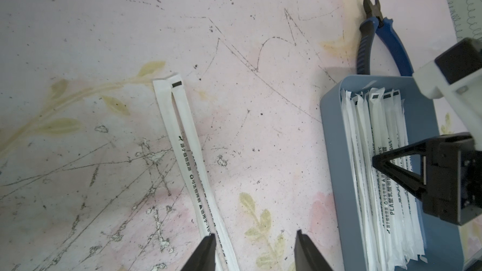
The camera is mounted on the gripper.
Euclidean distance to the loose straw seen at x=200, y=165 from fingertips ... 11 cm
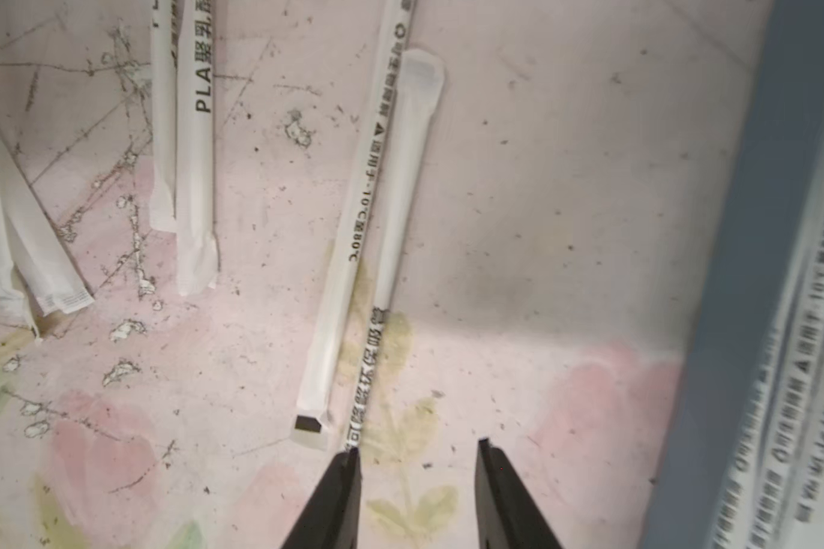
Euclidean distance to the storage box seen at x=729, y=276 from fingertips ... 11 cm
